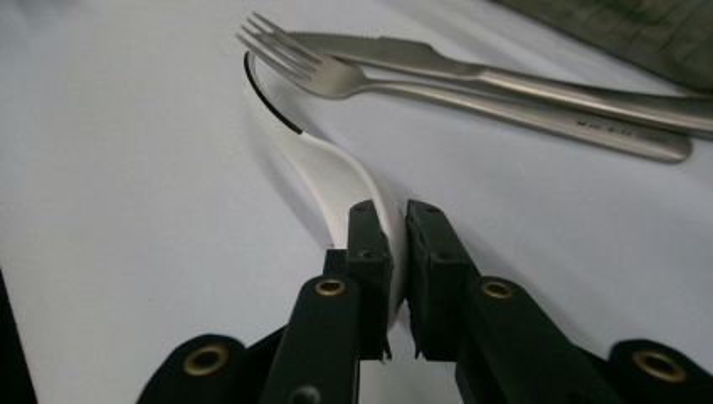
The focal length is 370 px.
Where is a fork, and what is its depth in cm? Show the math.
Position in the image: (333, 79)
Edge pixels: (241, 41), (669, 162)
Span in pixels = sqrt((669 - 241)^2 + (162 - 41)^2) = 445 px
Physical span: about 20.3 cm
Depth = focal length * physical span / span in pixels = 370 * 20.3 / 445 = 16.9 cm
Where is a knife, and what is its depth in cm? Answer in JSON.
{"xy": [681, 113], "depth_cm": 13.1}
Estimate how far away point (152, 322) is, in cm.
14.1
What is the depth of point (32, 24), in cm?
26.8
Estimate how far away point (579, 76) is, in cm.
15.2
